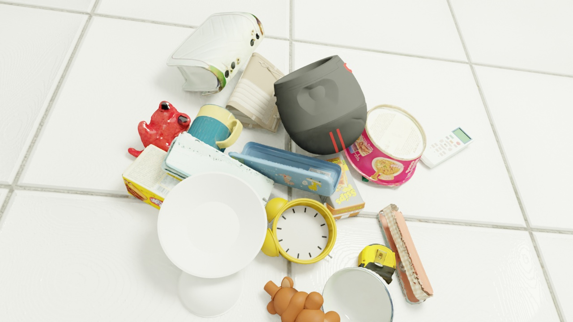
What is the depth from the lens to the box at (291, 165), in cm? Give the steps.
Opposite edges: (229, 152), (338, 182)
True size across the view ≈ 21.4 cm
Size in the image = √((338 - 229)² + (182 - 152)²) = 113 px
Focal length ≈ 410 px
Depth = focal length · true size / size in the image = 410 · 21.4 / 113 = 77.6 cm
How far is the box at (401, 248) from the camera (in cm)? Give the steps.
Opposite edges: (383, 208), (422, 301)
True size across the view ≈ 18.8 cm
Size in the image = √((422 - 383)² + (301 - 208)²) = 101 px
Depth = focal length · true size / size in the image = 410 · 18.8 / 101 = 76.3 cm
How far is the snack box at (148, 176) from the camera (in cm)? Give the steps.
Opposite edges: (167, 152), (133, 196)
True size across the view ≈ 10.0 cm
Size in the image = √((167 - 133)² + (196 - 152)²) = 56 px
Depth = focal length · true size / size in the image = 410 · 10.0 / 56 = 73.2 cm
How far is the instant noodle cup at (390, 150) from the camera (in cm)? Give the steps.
Opposite edges: (408, 113), (367, 181)
True size across the view ≈ 16.7 cm
Size in the image = √((408 - 367)² + (181 - 113)²) = 79 px
Depth = focal length · true size / size in the image = 410 · 16.7 / 79 = 86.7 cm
